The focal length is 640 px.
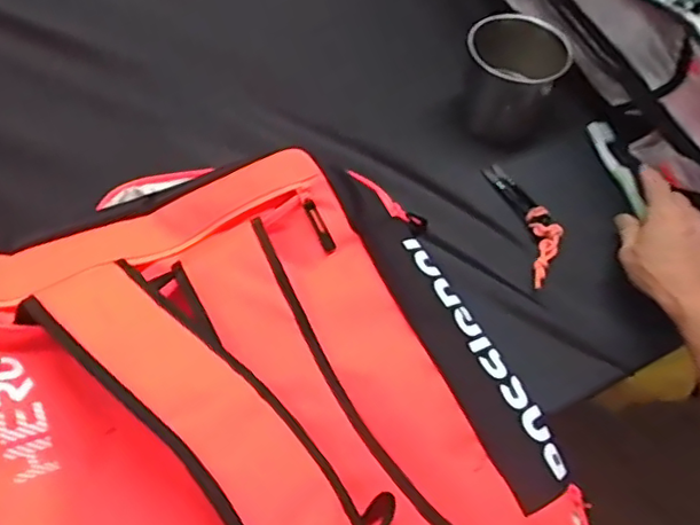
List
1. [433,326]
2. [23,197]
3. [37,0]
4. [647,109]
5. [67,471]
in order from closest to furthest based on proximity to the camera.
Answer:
1. [67,471]
2. [433,326]
3. [23,197]
4. [647,109]
5. [37,0]

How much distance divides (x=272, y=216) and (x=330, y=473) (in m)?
0.23

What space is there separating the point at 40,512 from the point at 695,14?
0.66 m

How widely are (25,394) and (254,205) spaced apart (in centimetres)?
23.2

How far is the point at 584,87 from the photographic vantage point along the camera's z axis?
75.7 centimetres

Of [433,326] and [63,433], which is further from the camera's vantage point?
[433,326]

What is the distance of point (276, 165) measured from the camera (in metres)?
0.57

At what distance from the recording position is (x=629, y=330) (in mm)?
578

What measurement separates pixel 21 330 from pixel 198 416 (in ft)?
0.53

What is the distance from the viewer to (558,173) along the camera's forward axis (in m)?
0.68

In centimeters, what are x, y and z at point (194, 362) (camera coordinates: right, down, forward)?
(-10.9, 7.0, 44.8)

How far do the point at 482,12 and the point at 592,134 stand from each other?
27.2 cm

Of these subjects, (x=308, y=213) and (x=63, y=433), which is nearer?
(x=63, y=433)

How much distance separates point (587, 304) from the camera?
1.991ft

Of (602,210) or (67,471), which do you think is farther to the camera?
(602,210)

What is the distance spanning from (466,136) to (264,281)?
32.1 cm

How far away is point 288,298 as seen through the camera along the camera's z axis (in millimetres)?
510

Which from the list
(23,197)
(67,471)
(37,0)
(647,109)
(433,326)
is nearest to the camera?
(67,471)

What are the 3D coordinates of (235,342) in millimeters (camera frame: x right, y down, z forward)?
(-87, 60, 485)

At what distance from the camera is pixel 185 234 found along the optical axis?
1.811 feet

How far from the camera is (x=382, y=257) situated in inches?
21.87

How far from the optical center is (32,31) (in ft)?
2.46

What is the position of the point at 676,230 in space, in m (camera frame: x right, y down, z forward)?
(0.279, -0.027, 0.555)
